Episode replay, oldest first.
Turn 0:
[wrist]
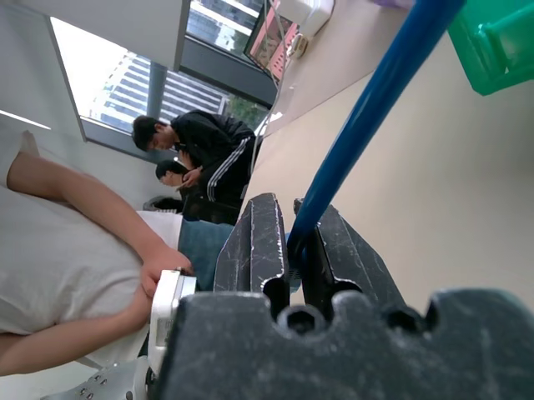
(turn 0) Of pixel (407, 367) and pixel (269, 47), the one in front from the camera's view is pixel (407, 367).
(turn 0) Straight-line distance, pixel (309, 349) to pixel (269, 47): 84.8 centimeters.
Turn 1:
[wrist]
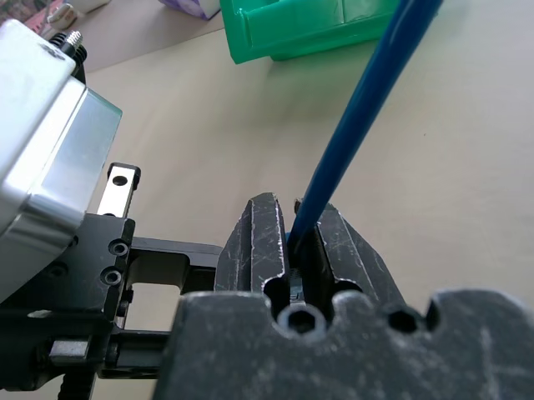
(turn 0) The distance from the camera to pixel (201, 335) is 4.7 centimeters.
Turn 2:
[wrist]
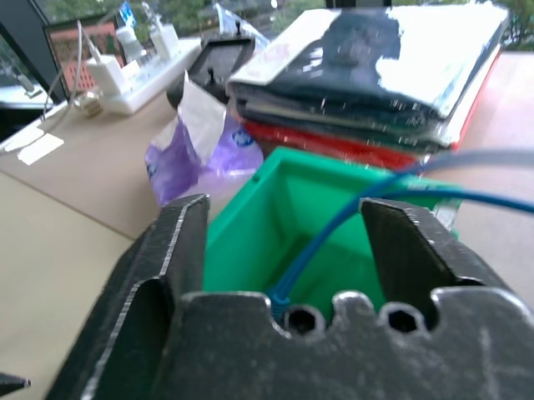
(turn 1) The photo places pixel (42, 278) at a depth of 8.8 centimeters.
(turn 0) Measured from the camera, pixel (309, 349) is 4.5 centimeters away.
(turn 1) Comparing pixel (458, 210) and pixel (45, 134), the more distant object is pixel (458, 210).
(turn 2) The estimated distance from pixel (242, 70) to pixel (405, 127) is 19.0 centimeters.
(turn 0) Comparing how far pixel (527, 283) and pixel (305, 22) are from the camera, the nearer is pixel (527, 283).
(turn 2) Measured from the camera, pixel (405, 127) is 25.3 centimeters away.
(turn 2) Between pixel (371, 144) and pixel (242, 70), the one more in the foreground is pixel (371, 144).
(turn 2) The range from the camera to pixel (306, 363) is 4.8 centimeters.
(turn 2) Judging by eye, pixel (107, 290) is 6.1 centimeters from the camera.
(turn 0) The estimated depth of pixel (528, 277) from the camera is 13.2 centimeters.
